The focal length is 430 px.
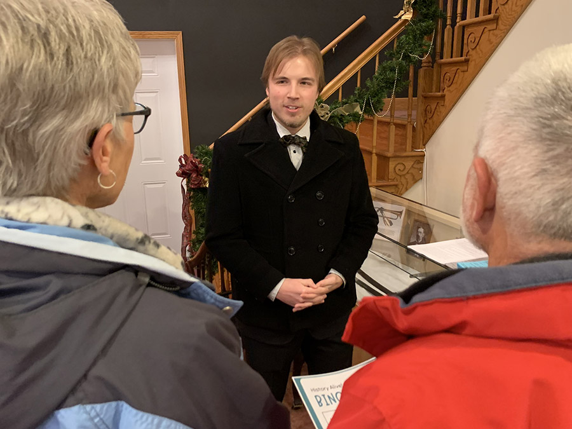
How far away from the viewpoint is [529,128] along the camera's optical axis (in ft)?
1.87

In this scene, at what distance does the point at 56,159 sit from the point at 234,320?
1212 mm

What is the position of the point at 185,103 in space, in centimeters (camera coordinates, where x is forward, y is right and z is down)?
(434, -101, -112)

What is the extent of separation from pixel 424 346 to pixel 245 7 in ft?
14.3

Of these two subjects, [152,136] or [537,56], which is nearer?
[537,56]

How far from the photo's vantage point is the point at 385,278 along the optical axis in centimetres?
191

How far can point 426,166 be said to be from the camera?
362 centimetres

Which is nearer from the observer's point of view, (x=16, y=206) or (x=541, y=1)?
(x=16, y=206)

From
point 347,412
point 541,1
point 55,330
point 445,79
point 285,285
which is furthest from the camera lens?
point 445,79

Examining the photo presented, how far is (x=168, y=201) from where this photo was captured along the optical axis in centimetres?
459

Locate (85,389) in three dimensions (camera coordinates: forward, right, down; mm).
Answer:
(502, -234, 205)

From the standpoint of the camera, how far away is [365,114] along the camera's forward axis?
3299mm

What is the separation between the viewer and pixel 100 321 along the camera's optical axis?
53 centimetres

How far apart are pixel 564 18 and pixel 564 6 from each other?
0.07 metres

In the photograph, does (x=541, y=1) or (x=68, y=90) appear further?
(x=541, y=1)

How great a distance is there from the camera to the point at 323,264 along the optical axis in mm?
1578

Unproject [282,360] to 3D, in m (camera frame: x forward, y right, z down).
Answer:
(1.59, -0.01, 0.54)

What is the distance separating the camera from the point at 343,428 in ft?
1.89

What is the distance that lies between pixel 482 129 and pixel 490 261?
206 millimetres

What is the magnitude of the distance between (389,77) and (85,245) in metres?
3.08

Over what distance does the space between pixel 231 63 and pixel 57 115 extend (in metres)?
4.07

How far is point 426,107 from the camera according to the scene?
3.59 meters

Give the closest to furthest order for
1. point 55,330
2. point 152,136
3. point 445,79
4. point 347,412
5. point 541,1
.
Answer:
point 55,330 < point 347,412 < point 541,1 < point 445,79 < point 152,136
